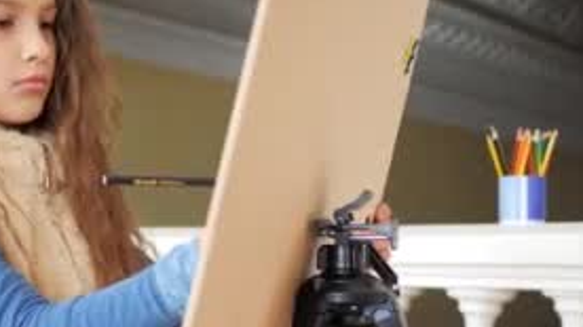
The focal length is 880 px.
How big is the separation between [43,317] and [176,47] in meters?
3.44

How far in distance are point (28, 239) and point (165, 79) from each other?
3228mm

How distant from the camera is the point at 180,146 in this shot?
13.5 ft

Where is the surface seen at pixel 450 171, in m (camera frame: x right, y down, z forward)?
(0.95, 0.05, 5.29)

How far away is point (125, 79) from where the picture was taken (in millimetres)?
4001

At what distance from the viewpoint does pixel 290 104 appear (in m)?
0.62

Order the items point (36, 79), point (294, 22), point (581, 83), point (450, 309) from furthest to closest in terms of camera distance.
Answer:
point (581, 83) → point (450, 309) → point (36, 79) → point (294, 22)

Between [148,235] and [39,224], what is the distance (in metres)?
0.96

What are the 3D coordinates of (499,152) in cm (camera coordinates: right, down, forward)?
(41, -2, 178)

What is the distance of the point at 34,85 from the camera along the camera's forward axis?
2.93 feet

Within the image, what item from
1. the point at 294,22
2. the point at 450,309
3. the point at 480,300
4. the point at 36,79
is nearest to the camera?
the point at 294,22

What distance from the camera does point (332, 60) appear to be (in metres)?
0.70

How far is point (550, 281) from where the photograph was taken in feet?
4.34

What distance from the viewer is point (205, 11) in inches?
160

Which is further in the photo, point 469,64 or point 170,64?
point 469,64

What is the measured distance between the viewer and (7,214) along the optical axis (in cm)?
87

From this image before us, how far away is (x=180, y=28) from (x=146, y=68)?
24 centimetres

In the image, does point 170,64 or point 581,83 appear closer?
point 170,64

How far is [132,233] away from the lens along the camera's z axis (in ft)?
3.65

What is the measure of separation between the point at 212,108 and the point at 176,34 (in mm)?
401

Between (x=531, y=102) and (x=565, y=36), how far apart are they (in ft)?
1.65

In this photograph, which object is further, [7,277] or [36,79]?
[36,79]

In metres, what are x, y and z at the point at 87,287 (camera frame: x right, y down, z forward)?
(-0.22, 0.13, 0.92)
